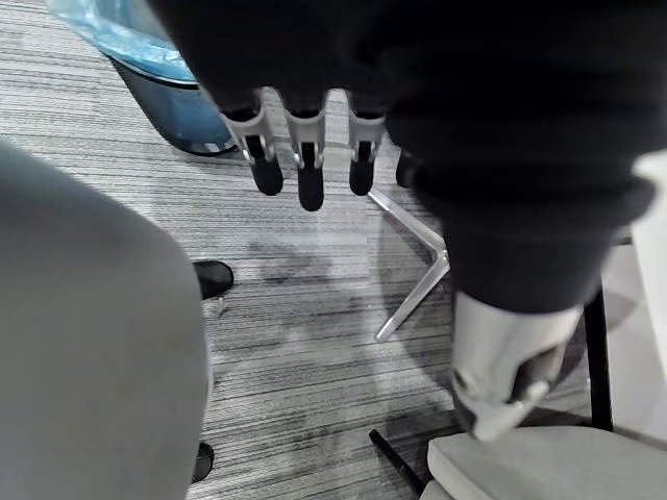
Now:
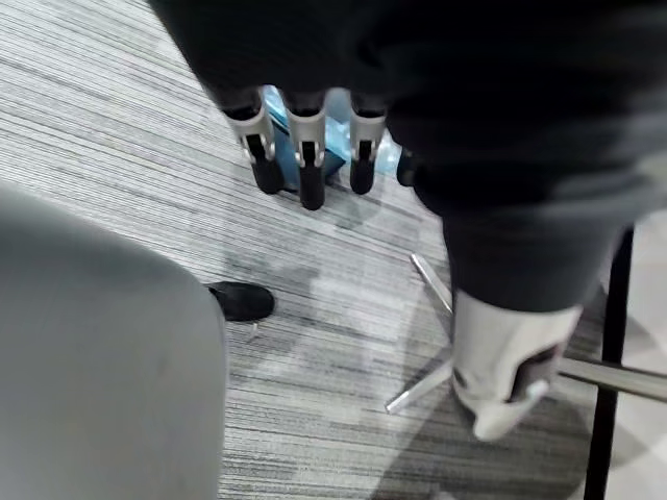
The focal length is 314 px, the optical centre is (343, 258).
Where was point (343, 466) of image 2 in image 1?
[349, 400]
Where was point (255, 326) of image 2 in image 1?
[221, 300]
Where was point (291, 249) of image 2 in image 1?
[233, 215]
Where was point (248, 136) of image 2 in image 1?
on the gripper
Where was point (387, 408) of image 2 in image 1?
[376, 338]
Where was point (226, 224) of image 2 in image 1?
[155, 208]
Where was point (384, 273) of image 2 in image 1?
[337, 213]
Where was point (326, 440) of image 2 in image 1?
[326, 383]
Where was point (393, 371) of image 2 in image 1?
[373, 303]
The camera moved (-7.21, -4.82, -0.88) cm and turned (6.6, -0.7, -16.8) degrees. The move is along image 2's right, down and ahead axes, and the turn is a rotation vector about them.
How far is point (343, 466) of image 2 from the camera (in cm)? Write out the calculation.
Same point in image 1: (349, 400)
Lens distortion: small
Without the rotation = (349, 400) rotated by (-6.6, 0.7, 16.8) degrees = (304, 441)
Disparity in x = 304 - 343 = -39 px
Pixels from centre = 304 - 343 = -39 px
Depth = (focal length · move right - pixels from centre · move ahead) / disparity = (314 · (-7.21) - (-39) · (-0.88)) / (-39) = (-2263.94 - 34.32) / (-39) = -2298.26 / (-39) = 58.9 cm
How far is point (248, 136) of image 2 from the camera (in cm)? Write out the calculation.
Same point in image 1: it moves with the camera, so can't triangulate
Depth by eye ≈ 13.6 cm
